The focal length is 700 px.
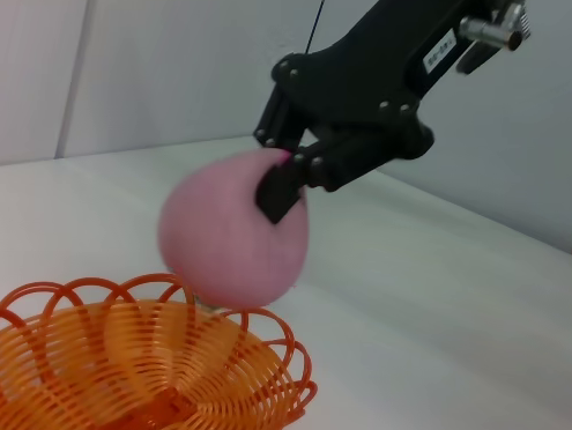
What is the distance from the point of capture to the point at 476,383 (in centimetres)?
44.1

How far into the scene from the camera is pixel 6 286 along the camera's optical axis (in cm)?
38.3

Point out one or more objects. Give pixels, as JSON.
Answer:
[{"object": "peach", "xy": [234, 228]}]

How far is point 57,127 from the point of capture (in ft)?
1.827

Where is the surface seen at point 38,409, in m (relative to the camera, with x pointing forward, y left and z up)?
(0.287, 0.099, -0.078)

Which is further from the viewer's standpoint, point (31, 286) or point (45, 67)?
point (45, 67)

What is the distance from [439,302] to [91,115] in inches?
12.55

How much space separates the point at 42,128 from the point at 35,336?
11.29 inches

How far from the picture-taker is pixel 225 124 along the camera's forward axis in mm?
773

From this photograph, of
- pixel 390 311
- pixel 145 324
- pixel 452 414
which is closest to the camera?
pixel 145 324

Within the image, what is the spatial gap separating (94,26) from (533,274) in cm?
45.2

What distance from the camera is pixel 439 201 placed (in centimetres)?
82.4

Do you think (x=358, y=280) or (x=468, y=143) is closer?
(x=358, y=280)

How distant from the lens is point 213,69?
0.703m

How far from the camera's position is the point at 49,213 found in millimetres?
479

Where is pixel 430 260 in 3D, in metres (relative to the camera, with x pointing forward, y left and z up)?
(0.622, -0.127, -0.040)

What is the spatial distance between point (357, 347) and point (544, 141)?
0.461 metres

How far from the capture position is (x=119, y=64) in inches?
22.93
